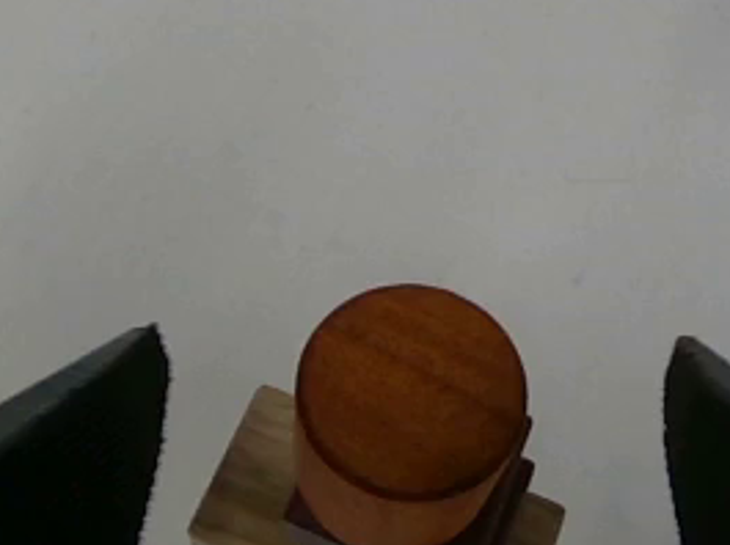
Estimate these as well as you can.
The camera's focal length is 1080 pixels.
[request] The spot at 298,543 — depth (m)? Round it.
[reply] 0.17
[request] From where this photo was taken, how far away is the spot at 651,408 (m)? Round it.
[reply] 0.30
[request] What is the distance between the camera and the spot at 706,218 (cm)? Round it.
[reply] 33
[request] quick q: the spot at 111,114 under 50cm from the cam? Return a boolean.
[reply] true
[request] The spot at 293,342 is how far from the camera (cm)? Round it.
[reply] 30
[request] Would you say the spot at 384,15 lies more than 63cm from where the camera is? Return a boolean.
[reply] false
